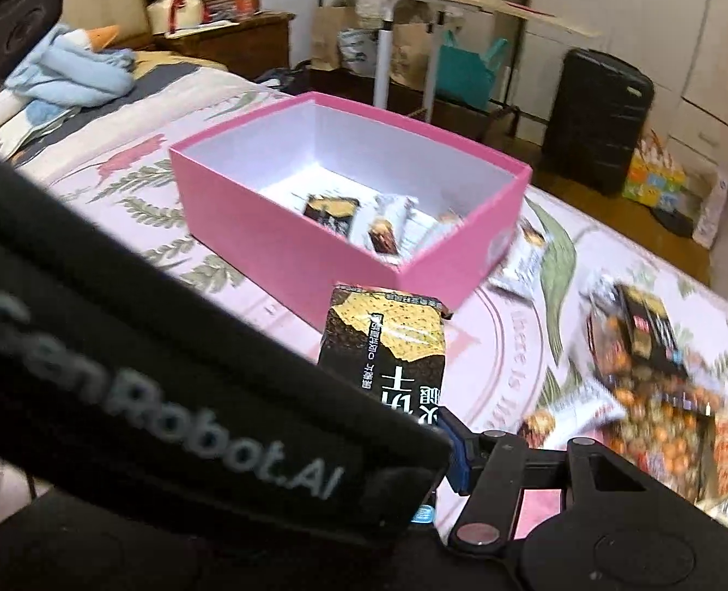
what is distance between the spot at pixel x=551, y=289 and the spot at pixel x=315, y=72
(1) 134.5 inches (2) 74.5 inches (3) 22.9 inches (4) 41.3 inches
2
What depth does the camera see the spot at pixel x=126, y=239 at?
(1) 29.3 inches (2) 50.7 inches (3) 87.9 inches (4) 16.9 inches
4
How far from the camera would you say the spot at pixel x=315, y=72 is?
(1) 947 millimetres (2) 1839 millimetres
2
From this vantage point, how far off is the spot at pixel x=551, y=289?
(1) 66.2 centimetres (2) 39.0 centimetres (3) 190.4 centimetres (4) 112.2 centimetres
2
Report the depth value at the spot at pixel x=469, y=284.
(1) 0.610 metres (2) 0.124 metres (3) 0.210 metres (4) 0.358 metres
4
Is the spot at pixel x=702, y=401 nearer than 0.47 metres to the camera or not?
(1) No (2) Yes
2
